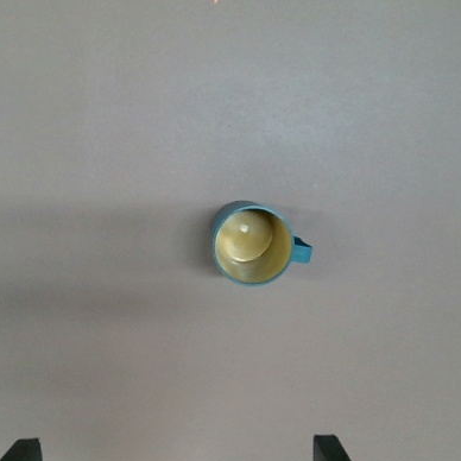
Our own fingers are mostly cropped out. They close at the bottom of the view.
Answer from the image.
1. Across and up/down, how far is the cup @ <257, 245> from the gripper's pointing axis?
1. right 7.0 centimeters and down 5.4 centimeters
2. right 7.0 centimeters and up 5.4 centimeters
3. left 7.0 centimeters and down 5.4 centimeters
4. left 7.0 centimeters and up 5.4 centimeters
2.
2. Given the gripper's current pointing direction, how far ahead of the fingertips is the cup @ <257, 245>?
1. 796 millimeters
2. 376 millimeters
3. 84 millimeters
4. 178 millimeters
2.
